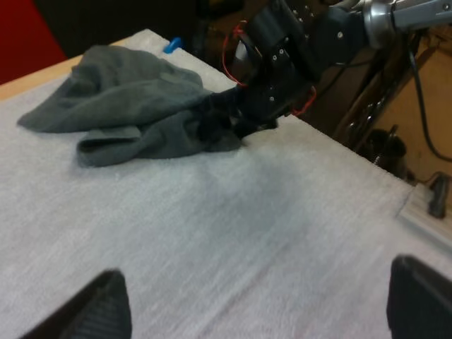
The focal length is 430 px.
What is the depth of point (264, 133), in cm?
67.7
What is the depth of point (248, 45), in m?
0.48
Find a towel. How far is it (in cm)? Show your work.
Pixel: (135, 102)
Edges: (24, 115), (210, 93)
Size in pixels = √((210 - 24)² + (115 - 93)²) = 187 px
True size ≈ 26.4 cm
Depth = focal length × true size / size in pixels = 430 × 26.4 / 187 = 60.7 cm
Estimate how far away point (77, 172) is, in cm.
54.7
